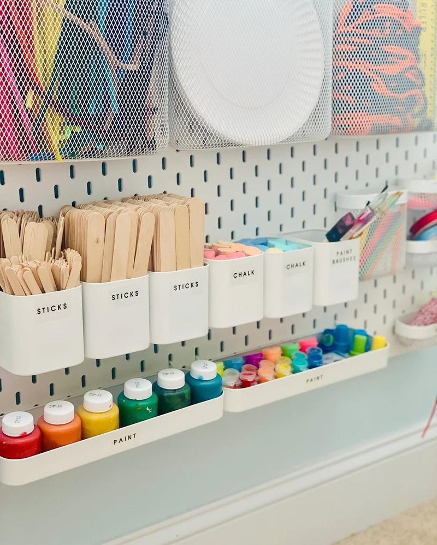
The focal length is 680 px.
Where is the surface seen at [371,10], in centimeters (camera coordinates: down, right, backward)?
(-38, 22, -98)

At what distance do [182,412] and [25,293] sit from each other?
0.88ft

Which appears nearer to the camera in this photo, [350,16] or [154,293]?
[154,293]

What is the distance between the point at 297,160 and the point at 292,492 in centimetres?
57

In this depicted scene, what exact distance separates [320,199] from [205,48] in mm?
384

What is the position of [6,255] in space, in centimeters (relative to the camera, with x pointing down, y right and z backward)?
(-2, -23, -75)

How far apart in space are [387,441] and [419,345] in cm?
21

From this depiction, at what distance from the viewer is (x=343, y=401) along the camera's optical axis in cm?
127

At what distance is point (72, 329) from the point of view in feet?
2.49

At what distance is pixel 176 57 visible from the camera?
0.84 metres

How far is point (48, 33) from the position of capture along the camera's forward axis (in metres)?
0.72

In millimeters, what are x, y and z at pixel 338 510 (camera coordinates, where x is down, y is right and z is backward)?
(433, 218, -1233)

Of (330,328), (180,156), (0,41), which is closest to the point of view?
(0,41)

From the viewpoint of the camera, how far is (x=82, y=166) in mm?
881

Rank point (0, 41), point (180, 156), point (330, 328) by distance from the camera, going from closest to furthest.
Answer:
point (0, 41), point (180, 156), point (330, 328)

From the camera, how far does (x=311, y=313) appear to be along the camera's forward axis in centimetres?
117

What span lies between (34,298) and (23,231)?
0.08 m

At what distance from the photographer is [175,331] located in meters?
0.84

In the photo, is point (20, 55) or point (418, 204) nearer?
point (20, 55)

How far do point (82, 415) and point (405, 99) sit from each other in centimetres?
66

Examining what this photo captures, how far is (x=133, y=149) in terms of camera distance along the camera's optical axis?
0.80 m

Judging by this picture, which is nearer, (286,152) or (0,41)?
(0,41)

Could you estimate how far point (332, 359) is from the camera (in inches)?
42.6
